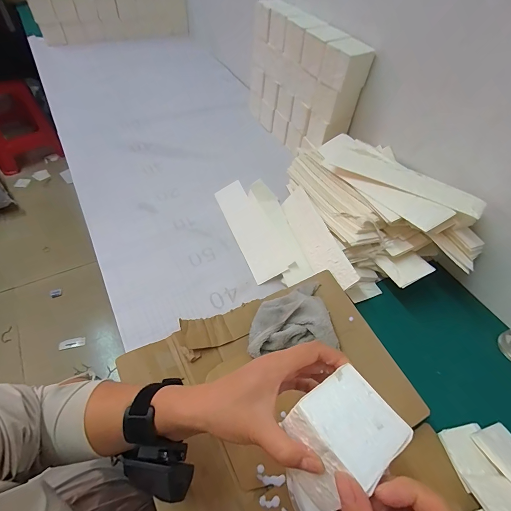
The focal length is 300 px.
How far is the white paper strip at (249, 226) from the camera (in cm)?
62.3
